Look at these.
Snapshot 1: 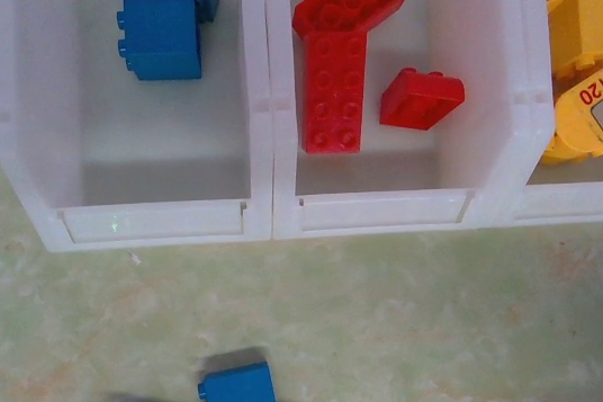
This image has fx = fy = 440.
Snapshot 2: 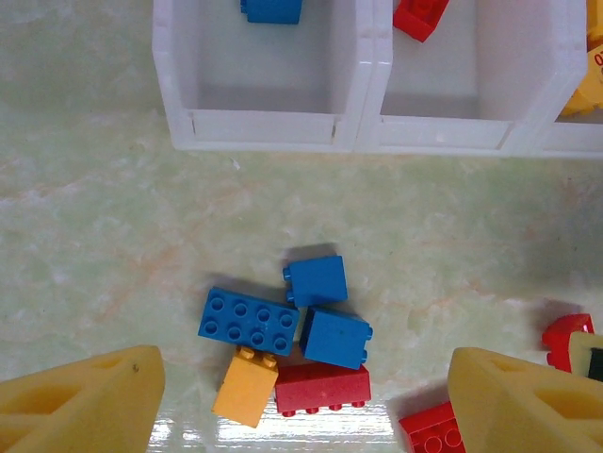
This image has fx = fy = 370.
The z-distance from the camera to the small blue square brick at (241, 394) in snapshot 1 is 10.0in.
